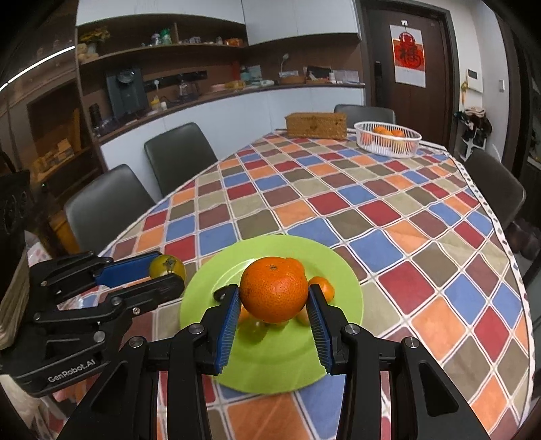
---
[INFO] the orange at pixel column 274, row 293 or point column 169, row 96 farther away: point column 169, row 96
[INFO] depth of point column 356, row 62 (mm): 1329
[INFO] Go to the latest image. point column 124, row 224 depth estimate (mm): 688
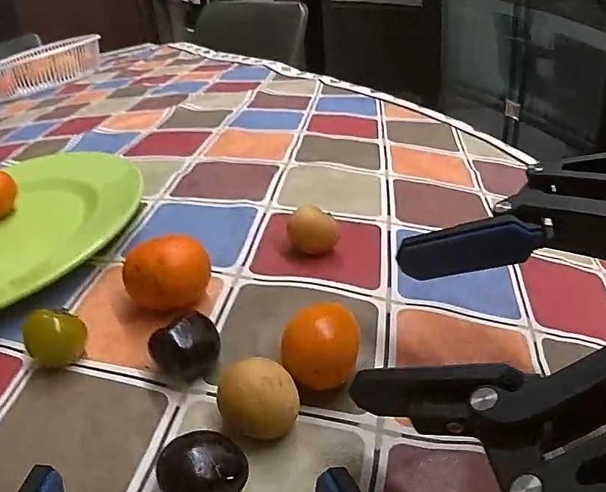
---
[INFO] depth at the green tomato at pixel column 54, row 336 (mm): 165
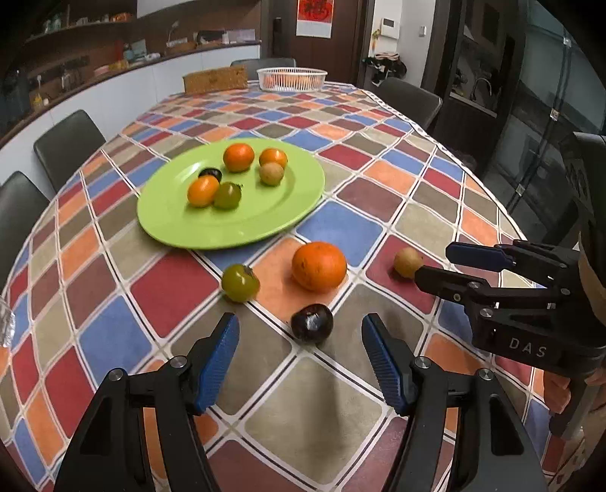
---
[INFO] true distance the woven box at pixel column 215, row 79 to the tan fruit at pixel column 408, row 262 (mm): 933
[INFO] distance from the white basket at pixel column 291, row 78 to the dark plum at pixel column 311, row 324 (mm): 820
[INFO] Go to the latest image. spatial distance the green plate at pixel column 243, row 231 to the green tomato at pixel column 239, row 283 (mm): 56
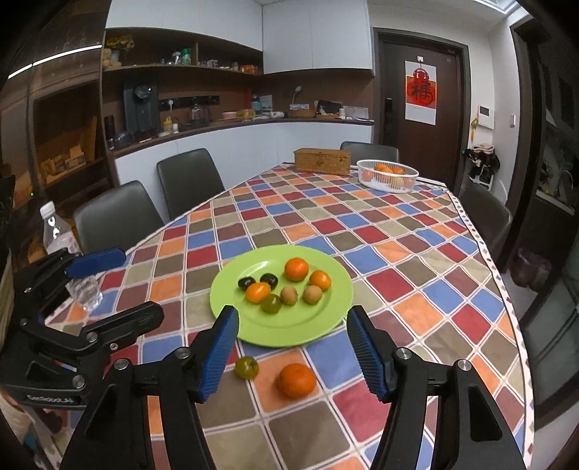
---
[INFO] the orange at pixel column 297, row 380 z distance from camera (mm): 200
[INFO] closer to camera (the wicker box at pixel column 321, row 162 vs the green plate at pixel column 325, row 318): green plate
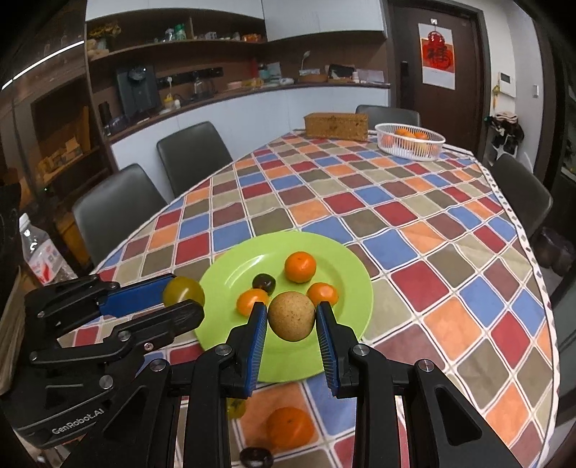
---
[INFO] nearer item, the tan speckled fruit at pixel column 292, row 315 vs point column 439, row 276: tan speckled fruit at pixel column 292, row 315
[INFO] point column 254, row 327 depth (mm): 96
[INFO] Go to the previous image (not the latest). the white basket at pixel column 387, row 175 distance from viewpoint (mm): 738
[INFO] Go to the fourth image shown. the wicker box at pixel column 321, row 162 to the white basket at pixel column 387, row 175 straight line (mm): 317
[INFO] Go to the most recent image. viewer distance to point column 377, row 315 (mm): 238
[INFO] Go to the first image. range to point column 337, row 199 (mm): 413
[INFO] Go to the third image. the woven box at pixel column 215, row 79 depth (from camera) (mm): 657
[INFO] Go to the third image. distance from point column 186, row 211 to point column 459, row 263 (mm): 270
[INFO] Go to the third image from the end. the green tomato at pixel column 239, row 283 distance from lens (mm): 158
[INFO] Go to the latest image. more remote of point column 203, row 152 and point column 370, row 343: point column 203, row 152
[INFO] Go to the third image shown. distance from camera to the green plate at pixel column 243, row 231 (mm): 196
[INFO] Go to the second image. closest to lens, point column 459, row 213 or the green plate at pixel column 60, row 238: green plate at pixel column 60, row 238
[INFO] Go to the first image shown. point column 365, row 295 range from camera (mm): 238
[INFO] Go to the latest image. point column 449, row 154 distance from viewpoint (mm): 648
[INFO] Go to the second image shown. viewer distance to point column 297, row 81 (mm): 617
